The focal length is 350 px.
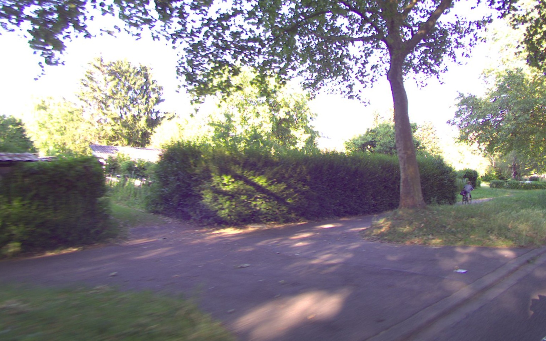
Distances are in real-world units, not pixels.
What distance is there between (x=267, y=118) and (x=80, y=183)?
38042 mm

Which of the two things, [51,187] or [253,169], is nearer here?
[51,187]

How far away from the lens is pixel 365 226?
1190cm

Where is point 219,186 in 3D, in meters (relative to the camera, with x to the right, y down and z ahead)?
(-1.82, 0.52, 11.89)

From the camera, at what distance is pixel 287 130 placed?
179 ft

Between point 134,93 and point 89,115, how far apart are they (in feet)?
28.1

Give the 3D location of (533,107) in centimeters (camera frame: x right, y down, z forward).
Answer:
(2057, -483, 2797)

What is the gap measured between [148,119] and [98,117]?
894cm

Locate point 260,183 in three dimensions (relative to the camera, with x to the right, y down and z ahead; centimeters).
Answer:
(-45, 44, 1240)

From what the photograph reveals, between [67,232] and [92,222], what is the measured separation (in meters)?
0.74

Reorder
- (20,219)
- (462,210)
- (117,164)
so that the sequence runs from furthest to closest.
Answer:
(117,164), (462,210), (20,219)

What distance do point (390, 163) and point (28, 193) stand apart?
53.1 ft

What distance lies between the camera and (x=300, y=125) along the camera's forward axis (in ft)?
174

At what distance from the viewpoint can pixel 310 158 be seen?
48.1ft

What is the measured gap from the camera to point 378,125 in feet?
115

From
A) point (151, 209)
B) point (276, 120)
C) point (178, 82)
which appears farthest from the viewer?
point (276, 120)

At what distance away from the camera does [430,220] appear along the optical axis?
30.9 ft

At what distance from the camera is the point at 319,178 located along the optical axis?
47.4 ft

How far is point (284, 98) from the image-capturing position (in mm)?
50095

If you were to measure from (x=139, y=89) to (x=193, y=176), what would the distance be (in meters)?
54.0

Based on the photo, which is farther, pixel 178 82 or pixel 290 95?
pixel 290 95

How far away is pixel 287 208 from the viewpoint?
1331cm
